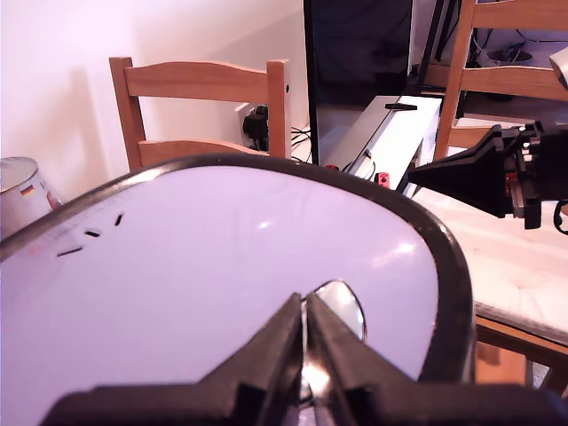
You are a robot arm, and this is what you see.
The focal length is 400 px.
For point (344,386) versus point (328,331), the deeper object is point (328,331).
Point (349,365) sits 0.09m from the camera.
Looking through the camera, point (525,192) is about 0.31m away.
